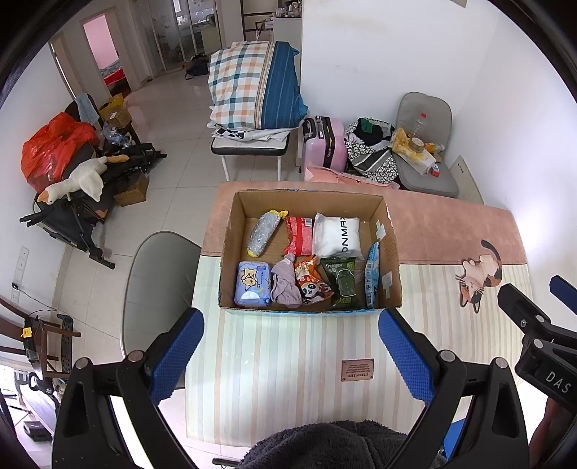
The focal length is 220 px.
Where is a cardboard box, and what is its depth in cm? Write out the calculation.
Location: (249, 204)
Opposite edges: (309, 190), (309, 312)
Size in the image = 312 − 190 = 122 px
Real size ≈ 26.6 cm
Depth = focal length × real size ÷ size in the image = 220 × 26.6 ÷ 122 = 48.0 cm
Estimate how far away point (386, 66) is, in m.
0.788
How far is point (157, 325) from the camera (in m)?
0.400
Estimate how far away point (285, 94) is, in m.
0.962
